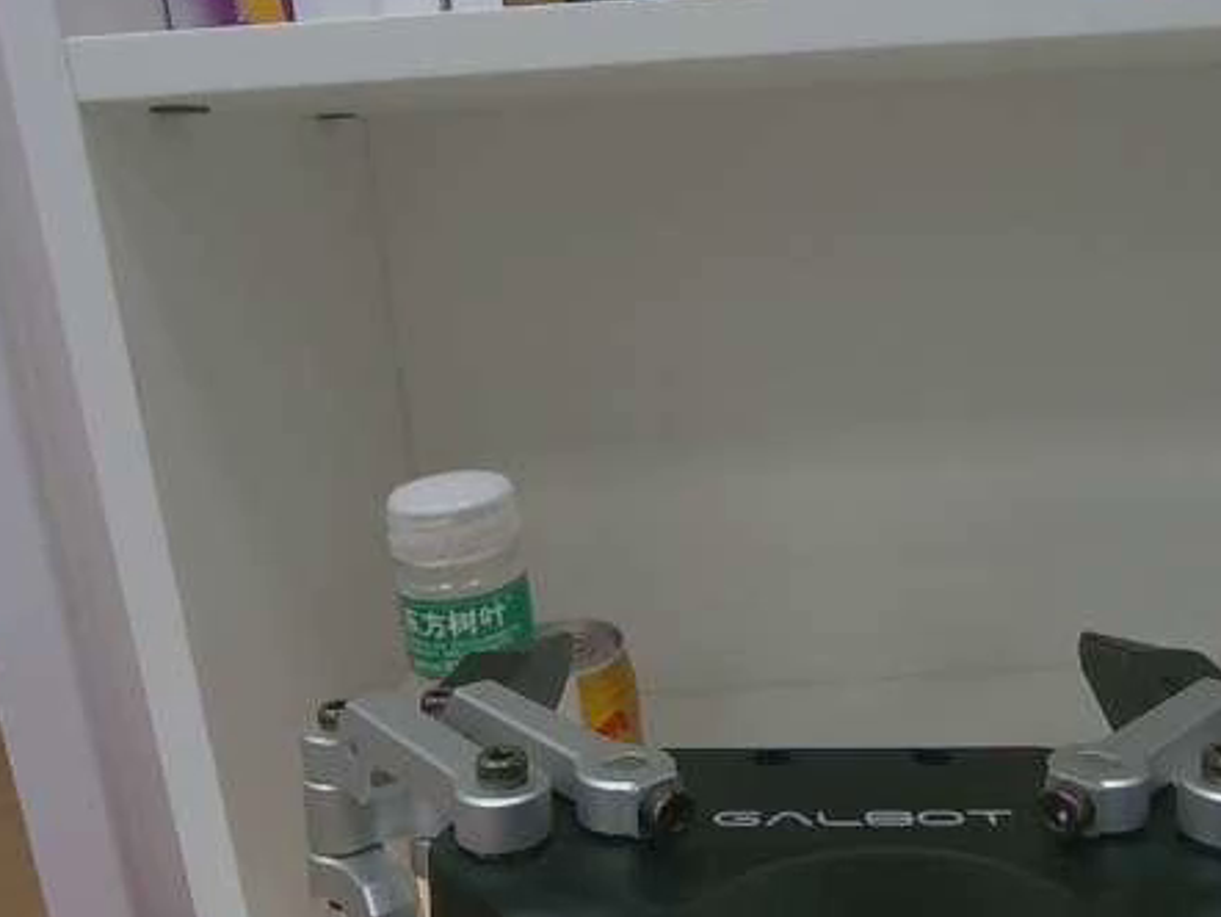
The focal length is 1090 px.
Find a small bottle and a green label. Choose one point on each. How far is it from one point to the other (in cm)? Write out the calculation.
Small bottle: pixel (451, 520), depth ≈ 32.8 cm
Green label: pixel (487, 622), depth ≈ 33.6 cm
Offset across the image ≈ 3.4 cm
Depth offset = 33.6 - 32.8 = 0.8 cm
Straight-line distance = sqrt(offset across the image^2 + depth offset^2) = sqrt(3.4^2 + 0.8^2) = 3.5 cm
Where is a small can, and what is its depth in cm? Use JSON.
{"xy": [606, 686], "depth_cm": 45.7}
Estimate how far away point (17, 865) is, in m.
1.697
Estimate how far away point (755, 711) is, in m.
0.589
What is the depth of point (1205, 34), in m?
0.334
